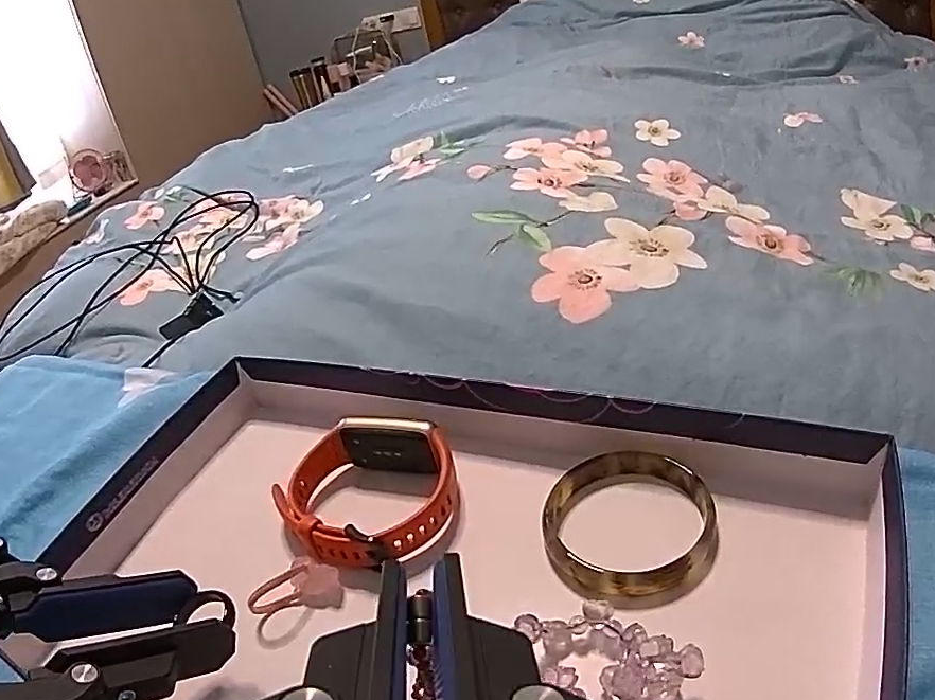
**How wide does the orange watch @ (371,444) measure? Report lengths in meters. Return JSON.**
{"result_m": 0.066}

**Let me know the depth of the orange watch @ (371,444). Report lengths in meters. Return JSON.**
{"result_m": 0.265}

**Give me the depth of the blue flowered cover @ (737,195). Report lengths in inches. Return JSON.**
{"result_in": 23.8}

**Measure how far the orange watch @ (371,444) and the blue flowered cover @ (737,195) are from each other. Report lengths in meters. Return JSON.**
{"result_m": 0.557}

